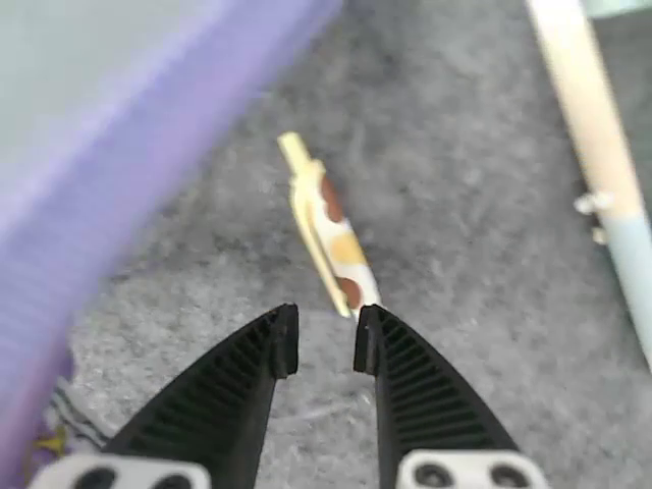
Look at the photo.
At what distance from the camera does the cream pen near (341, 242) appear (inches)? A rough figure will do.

Roughly 6 inches from the viewpoint.

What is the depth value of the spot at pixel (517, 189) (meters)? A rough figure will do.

The depth is 0.15 meters.

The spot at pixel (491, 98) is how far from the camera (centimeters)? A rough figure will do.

The depth is 14 centimeters.

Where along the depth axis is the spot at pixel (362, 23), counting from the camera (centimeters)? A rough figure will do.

13 centimeters from the camera.

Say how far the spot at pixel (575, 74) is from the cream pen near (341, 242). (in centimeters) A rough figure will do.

Looks like 8 centimeters.

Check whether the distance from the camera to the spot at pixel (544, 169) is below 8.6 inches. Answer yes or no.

Yes

